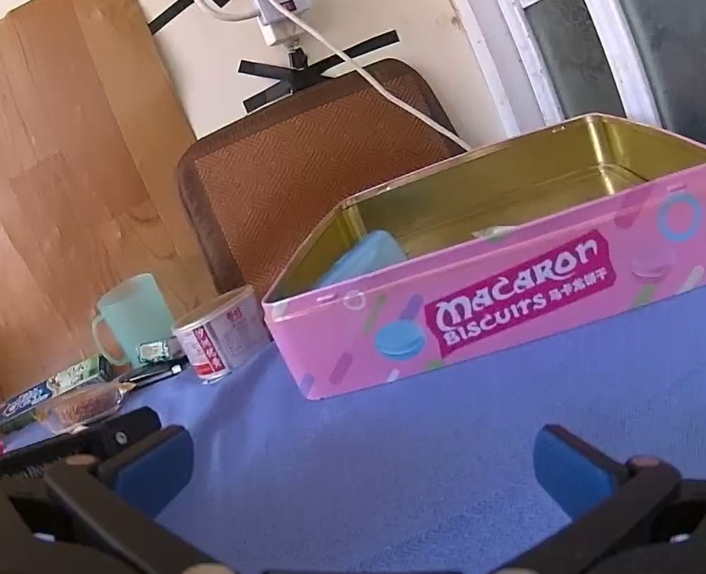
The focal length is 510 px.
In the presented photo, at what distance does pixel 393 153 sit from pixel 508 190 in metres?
0.185

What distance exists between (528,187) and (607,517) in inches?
20.78

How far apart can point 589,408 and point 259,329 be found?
0.311 metres

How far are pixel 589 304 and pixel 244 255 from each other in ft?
1.583

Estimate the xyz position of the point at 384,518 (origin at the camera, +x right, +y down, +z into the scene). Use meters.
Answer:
(0.013, 0.100, 0.210)

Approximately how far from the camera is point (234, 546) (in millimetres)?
225

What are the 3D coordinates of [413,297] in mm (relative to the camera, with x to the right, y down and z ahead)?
(34, 6, 290)

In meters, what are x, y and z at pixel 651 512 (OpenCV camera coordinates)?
(0.048, 0.036, 0.067)

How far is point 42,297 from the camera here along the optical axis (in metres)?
0.658

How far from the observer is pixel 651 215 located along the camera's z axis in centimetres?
24.8

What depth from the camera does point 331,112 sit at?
65.7 cm

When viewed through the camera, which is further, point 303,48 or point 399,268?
point 303,48

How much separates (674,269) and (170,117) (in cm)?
61.7

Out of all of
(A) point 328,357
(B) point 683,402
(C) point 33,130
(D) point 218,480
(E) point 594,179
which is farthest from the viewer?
(C) point 33,130

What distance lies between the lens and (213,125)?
66.4cm

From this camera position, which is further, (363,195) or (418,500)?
(363,195)

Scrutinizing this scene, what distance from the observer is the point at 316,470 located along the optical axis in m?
0.261

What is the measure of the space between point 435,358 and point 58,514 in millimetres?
252

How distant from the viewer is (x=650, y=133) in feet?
1.190

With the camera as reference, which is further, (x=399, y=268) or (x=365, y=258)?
(x=365, y=258)

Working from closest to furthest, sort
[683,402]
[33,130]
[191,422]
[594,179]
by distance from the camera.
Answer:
[683,402] → [191,422] → [594,179] → [33,130]

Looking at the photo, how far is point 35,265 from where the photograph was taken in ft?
2.121

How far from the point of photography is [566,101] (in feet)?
2.134
